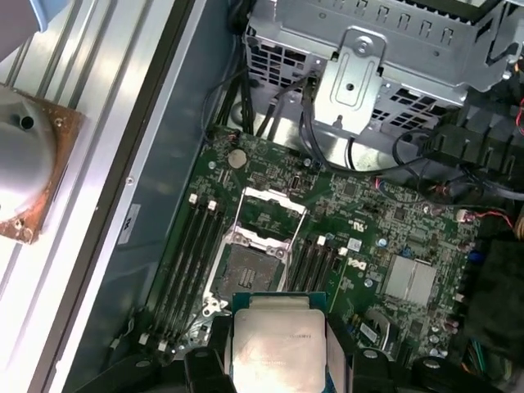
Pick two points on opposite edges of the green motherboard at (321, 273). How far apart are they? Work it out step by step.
Physical size ≈ 29.9 cm
Endpoints: (173, 224), (447, 315)
Apparent size = √((447 - 173)² + (315 - 224)²) = 289 px
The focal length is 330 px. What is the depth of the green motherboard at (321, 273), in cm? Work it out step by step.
Depth = focal length · physical size / apparent size = 330 · 29.9 / 289 = 34.1 cm
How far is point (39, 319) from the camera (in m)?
0.36
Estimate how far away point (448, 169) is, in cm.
33.5
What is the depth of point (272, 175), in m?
0.34
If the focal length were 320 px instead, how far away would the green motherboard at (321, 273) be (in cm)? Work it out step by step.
Depth = focal length · physical size / apparent size = 320 · 29.9 / 289 = 33.1 cm
